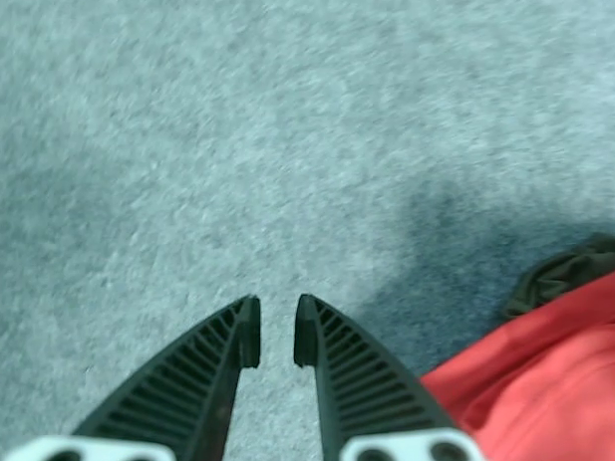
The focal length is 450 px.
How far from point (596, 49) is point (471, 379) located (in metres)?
0.210

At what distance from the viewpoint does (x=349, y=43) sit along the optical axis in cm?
26.2

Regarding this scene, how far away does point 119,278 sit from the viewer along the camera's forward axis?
0.253m

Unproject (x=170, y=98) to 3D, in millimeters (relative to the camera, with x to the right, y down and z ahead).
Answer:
(-78, -76, 256)

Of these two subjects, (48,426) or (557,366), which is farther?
(48,426)

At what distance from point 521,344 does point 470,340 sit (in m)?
0.062

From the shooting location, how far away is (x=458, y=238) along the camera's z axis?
0.263 meters

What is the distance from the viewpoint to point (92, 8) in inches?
10.05

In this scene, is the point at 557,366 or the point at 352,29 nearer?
the point at 557,366

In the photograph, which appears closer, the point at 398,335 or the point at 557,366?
the point at 557,366

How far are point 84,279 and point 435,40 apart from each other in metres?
0.243

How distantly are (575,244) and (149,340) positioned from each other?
0.250 metres

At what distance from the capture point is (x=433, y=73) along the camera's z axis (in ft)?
0.867

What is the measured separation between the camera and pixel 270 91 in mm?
259

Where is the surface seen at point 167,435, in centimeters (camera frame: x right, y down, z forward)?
(-2.5, 3.7, 8.2)

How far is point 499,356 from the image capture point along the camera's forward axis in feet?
0.665

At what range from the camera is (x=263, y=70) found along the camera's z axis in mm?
259

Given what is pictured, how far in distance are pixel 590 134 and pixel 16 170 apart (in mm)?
330

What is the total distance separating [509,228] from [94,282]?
239 millimetres

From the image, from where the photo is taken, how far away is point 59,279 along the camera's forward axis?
25.2cm

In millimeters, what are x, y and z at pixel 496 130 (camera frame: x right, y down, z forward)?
(111, -58, 265)
